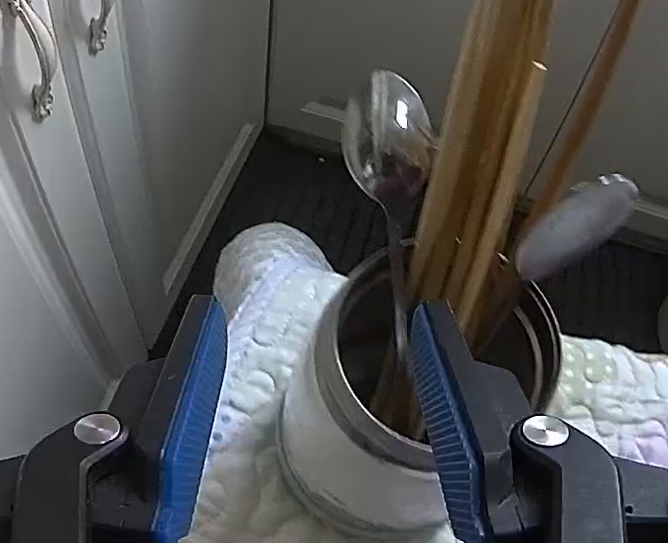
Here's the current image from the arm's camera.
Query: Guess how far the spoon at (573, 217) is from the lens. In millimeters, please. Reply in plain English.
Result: The z-distance from the camera to the spoon at (573, 217) is 184 mm.
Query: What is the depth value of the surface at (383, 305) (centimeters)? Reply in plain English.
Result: From the viewpoint of this photo, the surface at (383, 305) is 22.3 cm away.
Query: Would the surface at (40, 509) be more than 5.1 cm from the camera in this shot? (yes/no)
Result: yes
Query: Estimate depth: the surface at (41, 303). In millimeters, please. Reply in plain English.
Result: From where the picture was taken, the surface at (41, 303) is about 443 mm away.
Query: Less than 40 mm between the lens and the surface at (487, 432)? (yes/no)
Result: no
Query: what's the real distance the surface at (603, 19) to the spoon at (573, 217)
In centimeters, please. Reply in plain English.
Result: The spoon at (573, 217) lies at a distance from the surface at (603, 19) of about 64.1 cm.
